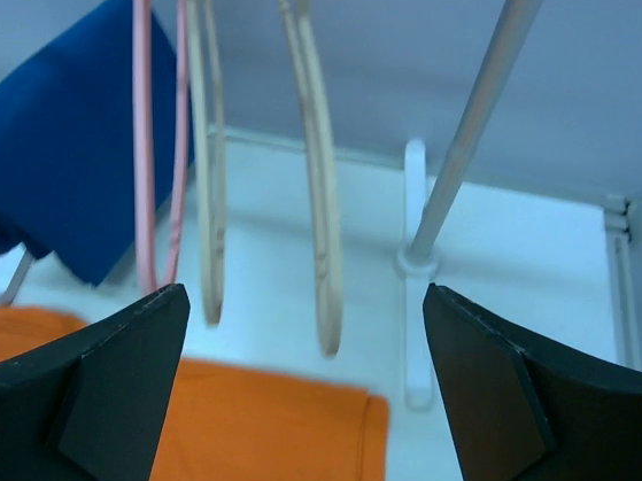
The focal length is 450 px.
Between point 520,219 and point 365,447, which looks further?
point 520,219

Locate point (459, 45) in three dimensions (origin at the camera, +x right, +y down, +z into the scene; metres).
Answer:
(0.157, -0.221, 0.511)

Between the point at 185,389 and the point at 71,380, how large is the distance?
480 millimetres

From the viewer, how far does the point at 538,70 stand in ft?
1.713

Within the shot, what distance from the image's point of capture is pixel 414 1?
0.473m

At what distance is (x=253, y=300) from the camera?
58.6 cm

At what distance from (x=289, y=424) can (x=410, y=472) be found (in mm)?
142

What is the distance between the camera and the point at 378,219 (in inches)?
25.40

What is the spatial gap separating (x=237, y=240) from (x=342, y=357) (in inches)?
8.34

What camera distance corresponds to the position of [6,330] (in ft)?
1.730

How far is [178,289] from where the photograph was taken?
139 millimetres

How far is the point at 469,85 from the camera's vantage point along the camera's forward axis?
22.06 inches

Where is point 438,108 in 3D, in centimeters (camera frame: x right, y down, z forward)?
(15.6, -17.6, 60.3)

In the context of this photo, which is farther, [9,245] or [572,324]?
[572,324]

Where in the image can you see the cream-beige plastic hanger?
(318, 184)

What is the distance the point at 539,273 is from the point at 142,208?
0.540 m

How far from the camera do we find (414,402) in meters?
0.530
